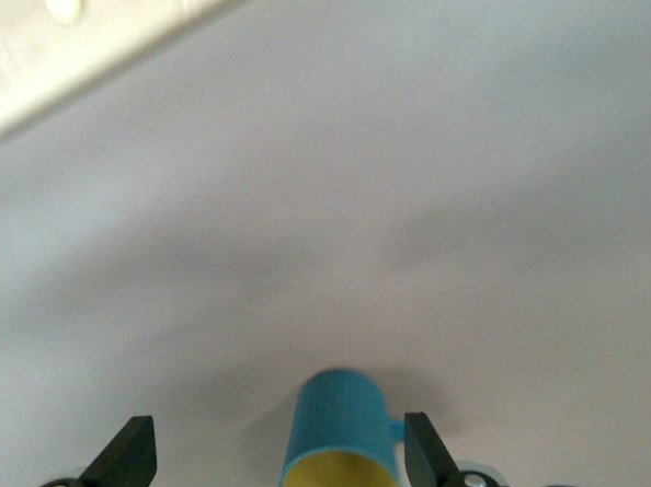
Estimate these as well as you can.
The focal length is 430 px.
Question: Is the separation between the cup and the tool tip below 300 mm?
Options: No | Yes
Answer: Yes

